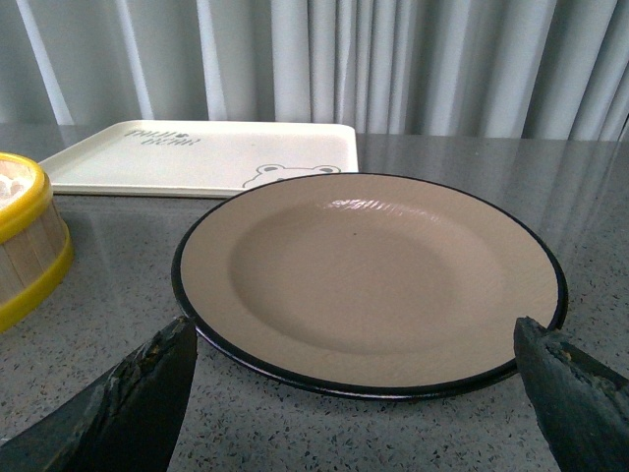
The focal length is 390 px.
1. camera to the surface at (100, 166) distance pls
It's 49.2cm away.
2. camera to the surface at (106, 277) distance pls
It's 29.1cm away.
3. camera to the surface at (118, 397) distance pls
It's 6.9cm away.
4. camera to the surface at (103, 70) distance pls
It's 66.1cm away.
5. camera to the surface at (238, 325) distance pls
It's 18.6cm away.
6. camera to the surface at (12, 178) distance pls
It's 32.8cm away.
